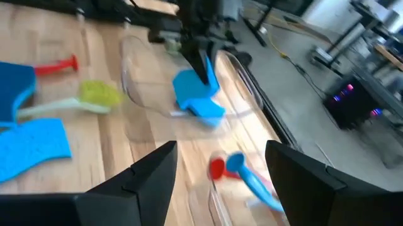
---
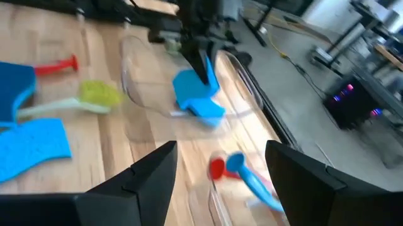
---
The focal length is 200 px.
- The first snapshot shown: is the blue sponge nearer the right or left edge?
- Left.
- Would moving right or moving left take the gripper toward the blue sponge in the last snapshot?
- Left.
